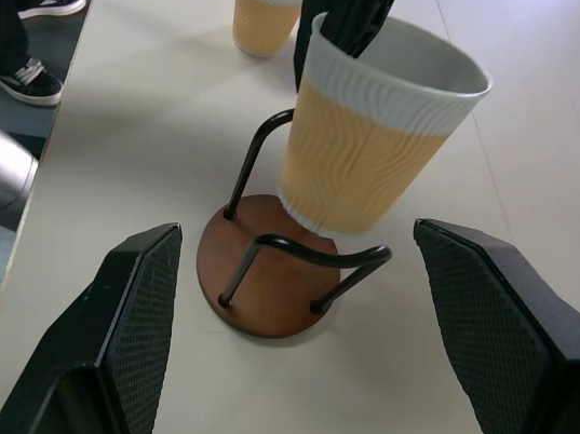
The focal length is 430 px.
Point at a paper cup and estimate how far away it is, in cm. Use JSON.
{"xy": [374, 114], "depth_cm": 15.8}
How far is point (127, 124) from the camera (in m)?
0.338
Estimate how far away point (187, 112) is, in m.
0.358
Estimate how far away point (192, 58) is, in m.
0.389
